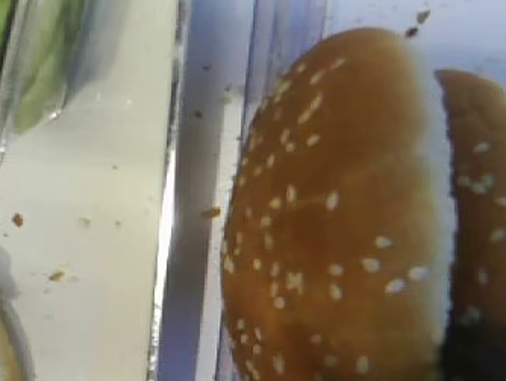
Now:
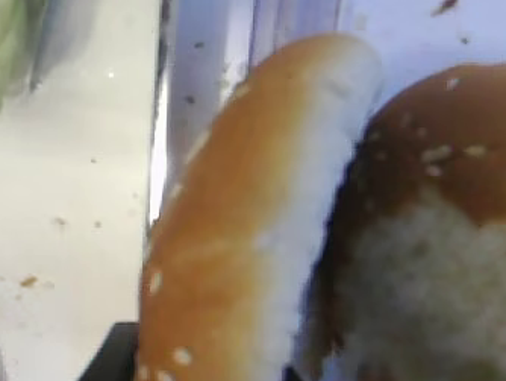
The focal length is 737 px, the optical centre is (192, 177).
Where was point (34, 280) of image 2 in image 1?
[60, 274]
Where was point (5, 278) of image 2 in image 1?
[35, 273]
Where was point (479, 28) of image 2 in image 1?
[437, 52]
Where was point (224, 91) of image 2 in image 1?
[228, 106]
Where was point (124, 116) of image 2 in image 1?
[143, 127]
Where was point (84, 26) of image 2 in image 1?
[110, 52]
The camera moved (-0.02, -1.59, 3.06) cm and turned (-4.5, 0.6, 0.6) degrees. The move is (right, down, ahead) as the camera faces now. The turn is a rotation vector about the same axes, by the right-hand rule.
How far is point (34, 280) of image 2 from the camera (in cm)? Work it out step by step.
In image 1: (60, 274)
Lens distortion: small
Corrected for the turn = (60, 274) rotated by (4.5, -0.6, -0.6) degrees = (54, 217)
Parallax in y = 217 − 280 = -63 px
Pixels from centre = 217 − 177 = 40 px
Depth = (focal length × move down − pixels from centre × move ahead) / parallax = (737 × (-1.59) − 40 × 3.06) / (-63) = (-1171.83 − 122.4) / (-63) = -1294.23 / (-63) = 20.5 cm
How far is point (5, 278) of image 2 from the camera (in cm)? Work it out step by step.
In image 1: (35, 273)
Lens distortion: small
Corrected for the turn = (35, 273) rotated by (4.5, -0.6, -0.6) degrees = (29, 216)
Parallax in y = 216 − 278 = -62 px
Pixels from centre = 216 − 177 = 39 px
Depth = (focal length × move down − pixels from centre × move ahead) / parallax = (737 × (-1.59) − 39 × 3.06) / (-62) = (-1171.83 − 119.34) / (-62) = -1291.17 / (-62) = 20.8 cm
